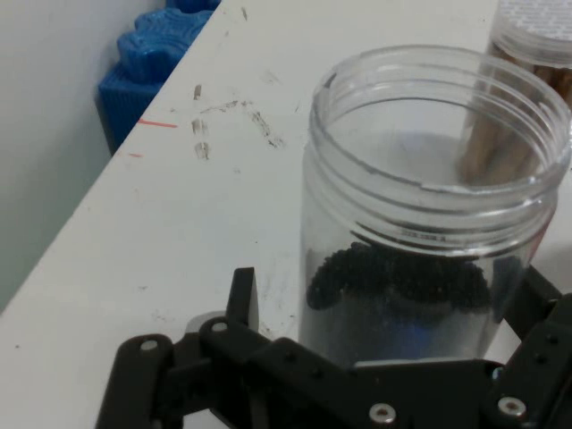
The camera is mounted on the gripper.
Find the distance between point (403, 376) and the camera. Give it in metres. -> 0.114 metres.
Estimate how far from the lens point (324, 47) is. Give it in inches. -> 20.3 inches.
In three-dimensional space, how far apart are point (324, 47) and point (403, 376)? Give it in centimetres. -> 44.6 centimetres.
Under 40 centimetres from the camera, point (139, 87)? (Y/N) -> N.
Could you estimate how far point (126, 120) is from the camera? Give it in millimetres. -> 644 millimetres.
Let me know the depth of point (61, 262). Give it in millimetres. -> 329 millimetres.
